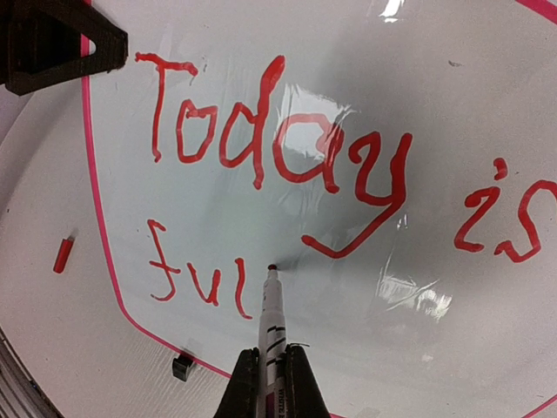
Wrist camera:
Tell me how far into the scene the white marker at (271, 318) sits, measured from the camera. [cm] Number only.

10.6

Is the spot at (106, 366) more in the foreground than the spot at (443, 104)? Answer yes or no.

no

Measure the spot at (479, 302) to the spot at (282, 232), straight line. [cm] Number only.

9.9

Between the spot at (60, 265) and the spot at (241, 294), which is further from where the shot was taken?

spot at (60, 265)

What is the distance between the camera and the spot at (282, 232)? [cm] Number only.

13.1

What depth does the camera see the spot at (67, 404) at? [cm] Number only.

24.5

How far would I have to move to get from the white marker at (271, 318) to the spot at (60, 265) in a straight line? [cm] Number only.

30.1

